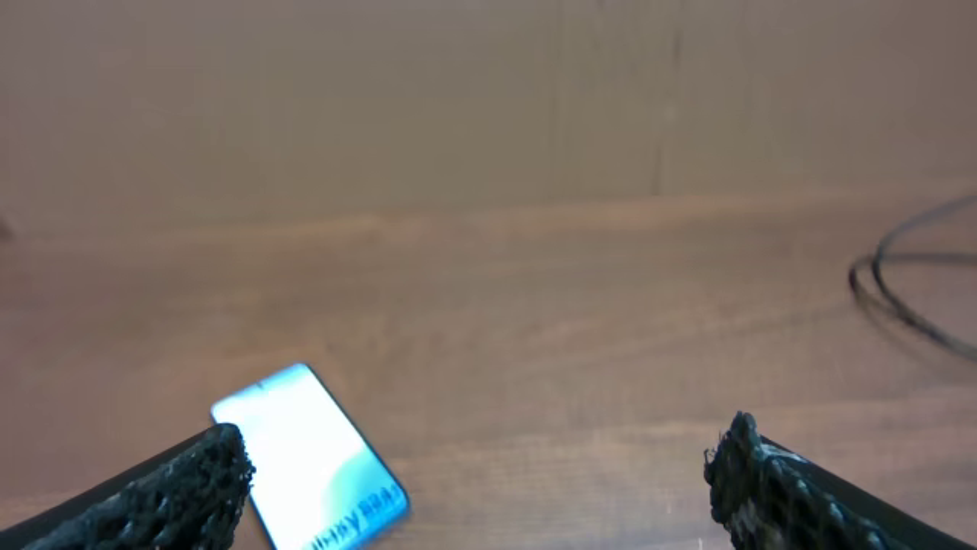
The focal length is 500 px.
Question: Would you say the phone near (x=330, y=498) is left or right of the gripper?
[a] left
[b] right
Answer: a

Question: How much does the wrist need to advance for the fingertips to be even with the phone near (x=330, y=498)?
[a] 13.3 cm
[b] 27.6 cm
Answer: a

